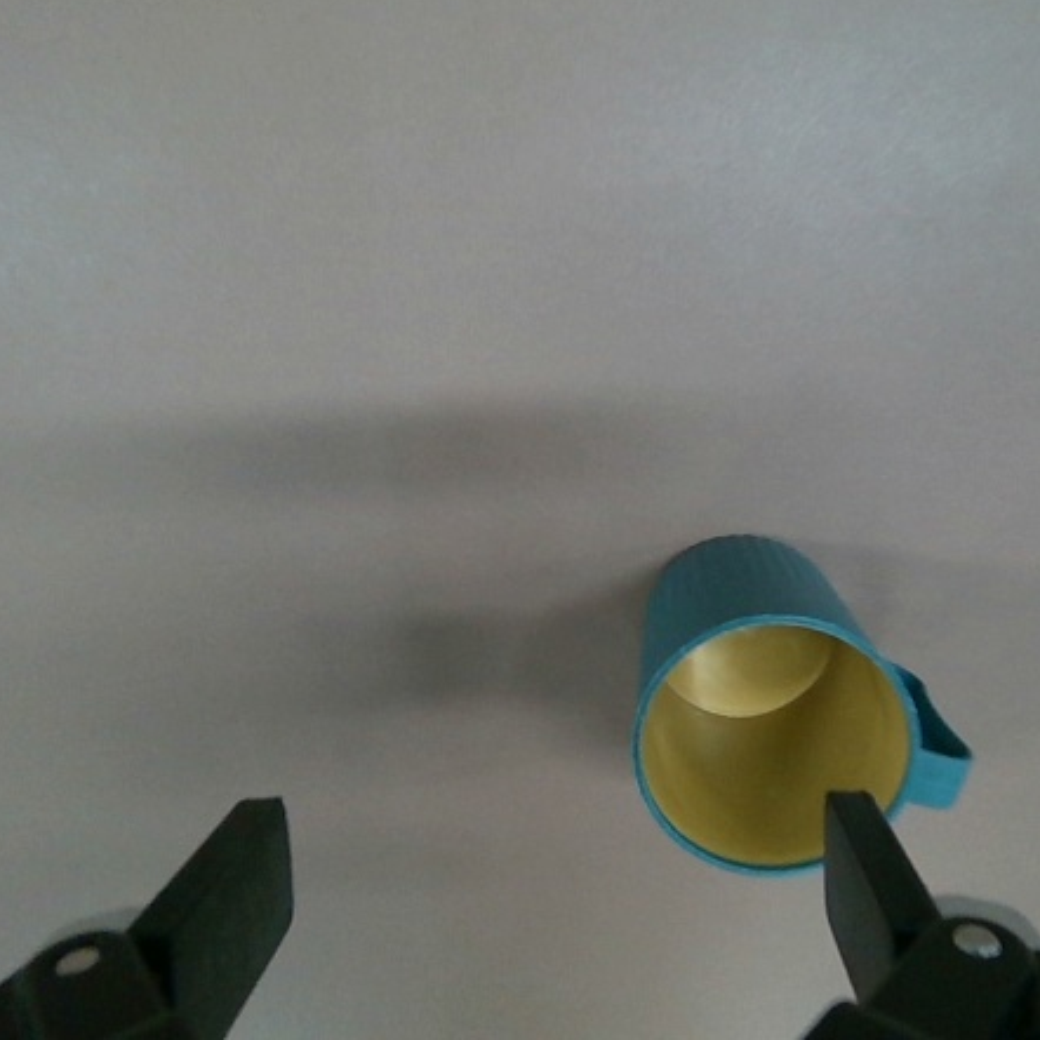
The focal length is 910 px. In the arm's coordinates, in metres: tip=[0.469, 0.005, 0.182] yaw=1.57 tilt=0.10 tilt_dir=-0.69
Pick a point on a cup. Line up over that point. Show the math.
Cup: at (768, 702)
Spot straight below the gripper: (613, 545)
Offset right in the picture ≈ 0.059 m
Offset up in the picture ≈ -0.062 m
Picture right, in the arm's axes = (cos(yaw), sin(yaw)) = (cos(1.57), sin(1.57)) = (0.001, 1.000)
Picture up, in the arm's axes = (-sin(yaw), cos(yaw)) = (-1.000, 0.001)
Move = offset right × picture right + offset up × picture up = 0.059 × (0.001, 1.000) + (-0.062) × (-1.000, 0.001) = (0.062, 0.059) m
New position = tip + move = (0.469, 0.005) + (0.062, 0.059) = (0.531, 0.064) m
Distance to move = √(0.062² + 0.059²) = 0.086 m
Lined up to begin with (within 0.02 m)? 0.086 ≥ 0.02, so no
